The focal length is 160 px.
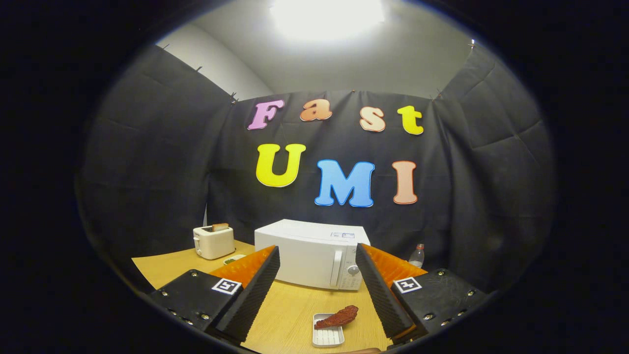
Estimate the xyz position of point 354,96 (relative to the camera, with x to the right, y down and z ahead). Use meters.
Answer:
(0.266, -0.763, 1.049)

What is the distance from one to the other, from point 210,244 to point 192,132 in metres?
0.886

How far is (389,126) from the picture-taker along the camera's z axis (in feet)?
3.129

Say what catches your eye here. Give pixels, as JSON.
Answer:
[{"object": "worktop", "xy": [290, 309]}]

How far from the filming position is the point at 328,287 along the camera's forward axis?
1.459 ft

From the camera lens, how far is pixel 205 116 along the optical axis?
3.002ft

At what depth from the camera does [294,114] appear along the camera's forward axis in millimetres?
1063

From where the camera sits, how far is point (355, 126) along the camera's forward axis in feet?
3.202

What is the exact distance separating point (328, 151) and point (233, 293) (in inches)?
37.42

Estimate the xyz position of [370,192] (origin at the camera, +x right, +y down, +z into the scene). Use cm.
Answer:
(29.1, 5.9, 87.9)

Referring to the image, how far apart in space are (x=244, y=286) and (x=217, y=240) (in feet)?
2.423

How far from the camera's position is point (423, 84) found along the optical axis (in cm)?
155.5

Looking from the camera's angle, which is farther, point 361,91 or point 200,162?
point 361,91

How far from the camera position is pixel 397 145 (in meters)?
0.918

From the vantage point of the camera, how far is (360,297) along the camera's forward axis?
0.406 m

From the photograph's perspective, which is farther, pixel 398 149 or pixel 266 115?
pixel 266 115

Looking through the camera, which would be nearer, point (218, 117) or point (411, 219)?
point (411, 219)

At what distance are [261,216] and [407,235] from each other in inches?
34.83
